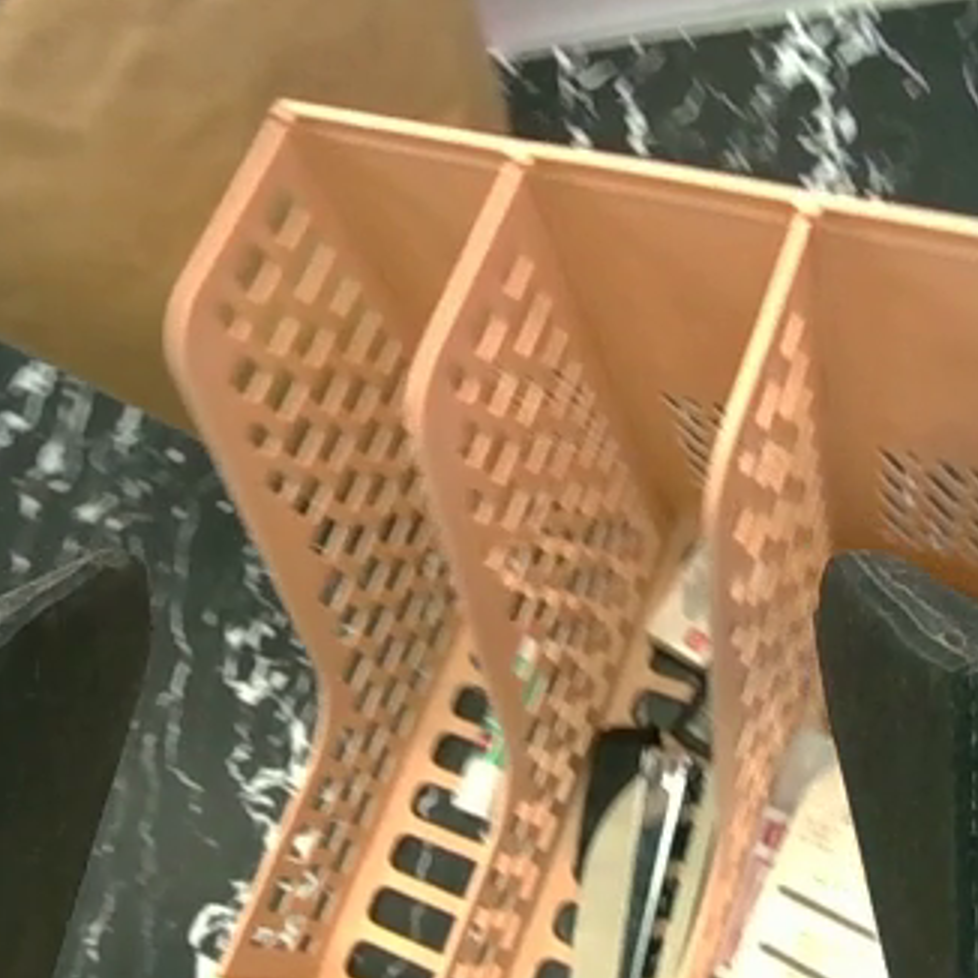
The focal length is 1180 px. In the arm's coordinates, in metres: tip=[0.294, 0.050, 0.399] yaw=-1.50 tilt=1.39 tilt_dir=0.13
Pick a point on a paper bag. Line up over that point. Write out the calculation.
Paper bag: pixel (157, 70)
Going straight down, the gripper lands at: (766, 905)
Offset right in the picture: about -0.153 m
Offset up in the picture: about 0.241 m
Picture right, in the arm's axes = (cos(yaw), sin(yaw)) = (cos(-1.50), sin(-1.50)) = (0.071, -0.997)
Picture up, in the arm's axes = (-sin(yaw), cos(yaw)) = (0.997, 0.071)
Move = offset right * picture right + offset up * picture up = -0.153 * (0.071, -0.997) + 0.241 * (0.997, 0.071) = (0.229, 0.170) m
New position = tip + move = (0.294, 0.050) + (0.229, 0.170) = (0.523, 0.220) m
Distance to move = sqrt(0.229^2 + 0.170^2) = 0.285 m
Lined up to begin with (within 0.02 m)? 0.285 >= 0.02, so no
